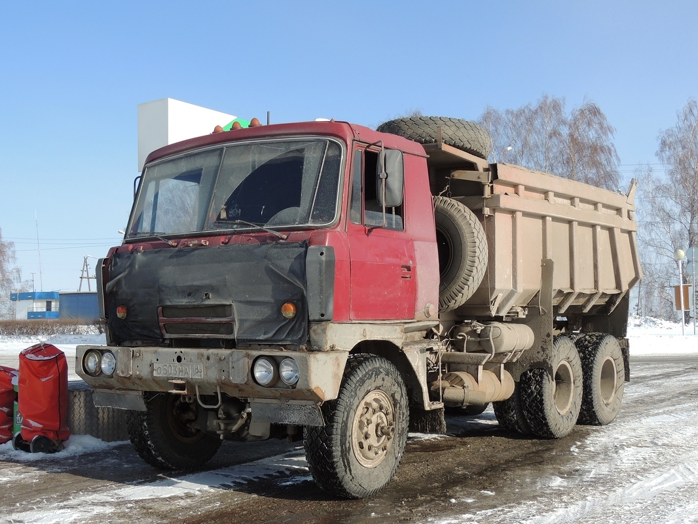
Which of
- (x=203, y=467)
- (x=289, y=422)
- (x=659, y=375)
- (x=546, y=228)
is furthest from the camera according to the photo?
(x=659, y=375)

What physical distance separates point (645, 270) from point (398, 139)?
146 feet

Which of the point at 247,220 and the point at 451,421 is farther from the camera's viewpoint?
the point at 451,421

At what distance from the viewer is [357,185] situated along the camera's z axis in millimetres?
5559

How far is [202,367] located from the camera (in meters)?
5.20

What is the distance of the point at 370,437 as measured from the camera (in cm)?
546

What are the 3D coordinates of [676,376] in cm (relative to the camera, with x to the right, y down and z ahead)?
(631, 220, 1425)

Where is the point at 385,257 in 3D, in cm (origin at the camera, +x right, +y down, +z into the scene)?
(28, -4, 566)

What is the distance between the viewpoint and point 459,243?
7039 mm

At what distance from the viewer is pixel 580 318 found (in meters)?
10.4

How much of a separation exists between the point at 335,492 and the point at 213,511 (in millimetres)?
868

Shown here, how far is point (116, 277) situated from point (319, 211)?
175 cm

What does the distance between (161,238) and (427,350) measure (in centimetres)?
254

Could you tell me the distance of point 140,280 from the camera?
5680 millimetres

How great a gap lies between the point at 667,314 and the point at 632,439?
4595 centimetres

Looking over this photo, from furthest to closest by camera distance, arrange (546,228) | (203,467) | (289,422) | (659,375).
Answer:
(659,375)
(546,228)
(203,467)
(289,422)

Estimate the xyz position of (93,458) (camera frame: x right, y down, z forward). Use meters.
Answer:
(-2.40, 1.84, 6.94)

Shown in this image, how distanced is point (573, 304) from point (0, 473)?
6649mm

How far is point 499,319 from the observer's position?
7.96m

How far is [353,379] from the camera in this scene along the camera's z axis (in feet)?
17.2

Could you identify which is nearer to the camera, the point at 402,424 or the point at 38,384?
the point at 402,424

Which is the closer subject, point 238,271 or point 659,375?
point 238,271

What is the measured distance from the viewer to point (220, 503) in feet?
17.1
